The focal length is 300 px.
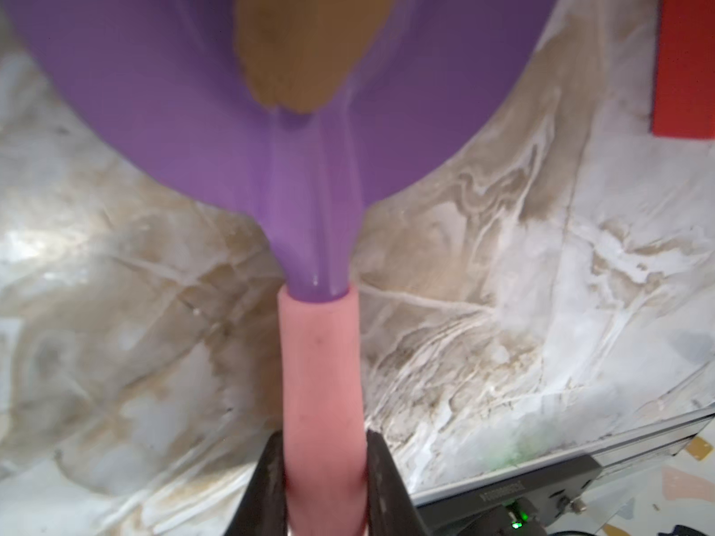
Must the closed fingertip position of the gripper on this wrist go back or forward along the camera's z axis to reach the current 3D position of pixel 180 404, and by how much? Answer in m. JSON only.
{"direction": "back", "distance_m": 0.022}

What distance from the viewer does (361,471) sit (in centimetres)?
7.4

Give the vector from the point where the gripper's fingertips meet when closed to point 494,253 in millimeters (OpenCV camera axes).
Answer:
(50, -58, 2)

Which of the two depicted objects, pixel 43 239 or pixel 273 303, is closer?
pixel 43 239

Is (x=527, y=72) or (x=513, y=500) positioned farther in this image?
(x=513, y=500)

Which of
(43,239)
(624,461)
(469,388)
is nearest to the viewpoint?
(43,239)

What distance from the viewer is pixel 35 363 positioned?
54 millimetres

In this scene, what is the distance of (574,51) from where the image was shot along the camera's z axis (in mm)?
76

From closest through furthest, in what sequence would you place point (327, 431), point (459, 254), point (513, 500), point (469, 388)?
point (327, 431)
point (459, 254)
point (469, 388)
point (513, 500)

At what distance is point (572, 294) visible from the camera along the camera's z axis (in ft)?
0.401

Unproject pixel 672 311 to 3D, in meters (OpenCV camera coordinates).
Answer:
(0.155, 0.021, 0.166)

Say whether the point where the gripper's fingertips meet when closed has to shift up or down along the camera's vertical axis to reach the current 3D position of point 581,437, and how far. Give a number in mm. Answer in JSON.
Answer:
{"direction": "down", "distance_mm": 47}

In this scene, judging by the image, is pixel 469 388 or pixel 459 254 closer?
pixel 459 254

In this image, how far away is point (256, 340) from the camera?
2.85 inches

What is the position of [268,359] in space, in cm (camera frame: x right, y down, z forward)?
(-2.4, 2.3, 7.7)

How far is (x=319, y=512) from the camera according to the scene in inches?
2.73

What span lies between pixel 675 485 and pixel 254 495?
1.617ft

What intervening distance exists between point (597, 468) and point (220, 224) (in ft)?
0.898

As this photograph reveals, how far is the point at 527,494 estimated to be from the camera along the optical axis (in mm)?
179

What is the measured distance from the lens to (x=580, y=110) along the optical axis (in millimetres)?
85

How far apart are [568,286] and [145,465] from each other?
0.148 m

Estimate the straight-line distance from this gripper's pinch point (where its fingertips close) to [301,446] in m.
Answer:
0.028

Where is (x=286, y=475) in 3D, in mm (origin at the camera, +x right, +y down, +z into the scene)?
(-18, 49, 73)

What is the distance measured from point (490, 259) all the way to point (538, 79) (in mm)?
43

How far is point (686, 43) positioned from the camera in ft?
0.263

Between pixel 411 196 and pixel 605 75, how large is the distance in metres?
0.056

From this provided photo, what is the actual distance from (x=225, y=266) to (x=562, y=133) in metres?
0.090
